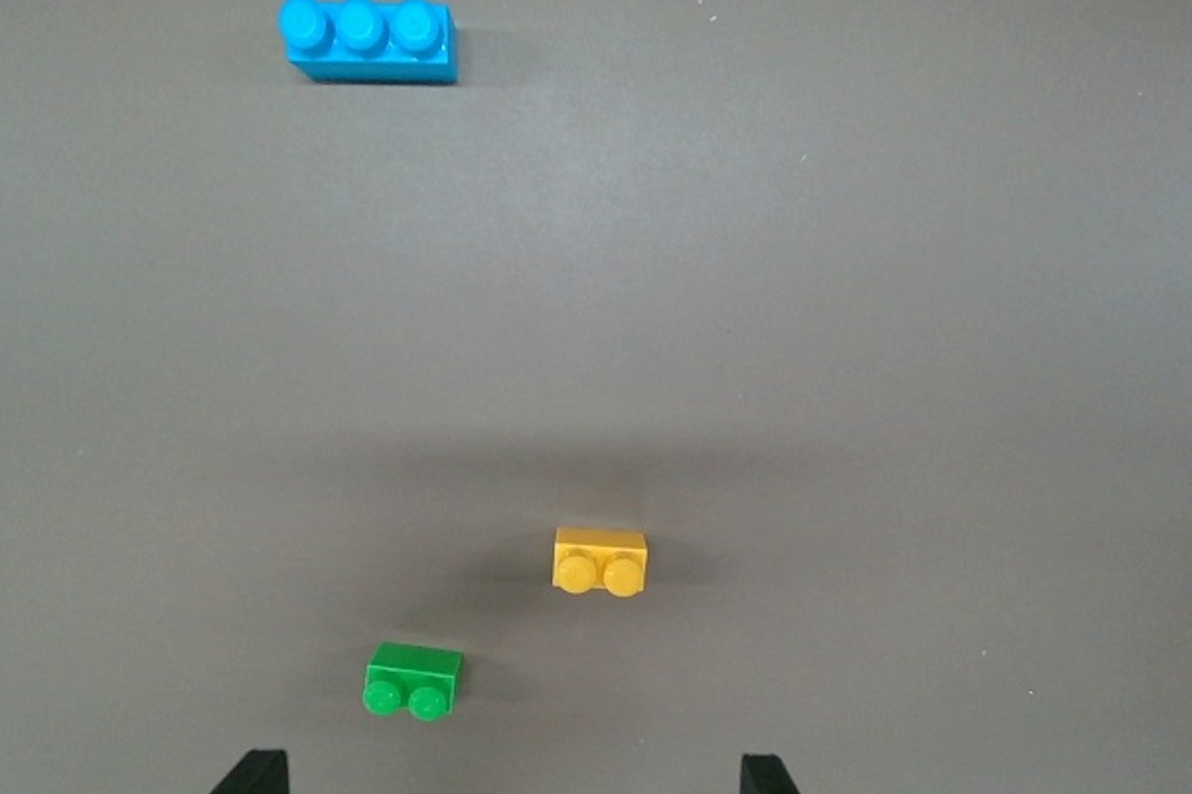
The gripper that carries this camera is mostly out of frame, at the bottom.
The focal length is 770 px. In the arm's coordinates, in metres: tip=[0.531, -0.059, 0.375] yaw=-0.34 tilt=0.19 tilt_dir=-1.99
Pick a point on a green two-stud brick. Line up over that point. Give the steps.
Green two-stud brick: pixel (413, 682)
Spot straight below the gripper: (559, 421)
Error right in the image ≈ -0.105 m
Error up in the image ≈ -0.174 m
Image right, in the arm's axes = (cos(yaw), sin(yaw)) = (cos(-0.34), sin(-0.34)) = (0.943, -0.333)
Image up, in the arm's axes = (-sin(yaw), cos(yaw)) = (0.333, 0.943)
Move = error right * image right + error up * image up = -0.105 * (0.943, -0.333) + (-0.174) * (0.333, 0.943) = (-0.157, -0.129) m
Goal = tip + move = (0.531, -0.059) + (-0.157, -0.129) = (0.374, -0.188) m
Length of the move = sqrt((-0.157)^2 + (-0.129)^2) = 0.203 m
Lined up to begin with (within 0.02 m)? 0.203 >= 0.02, so no
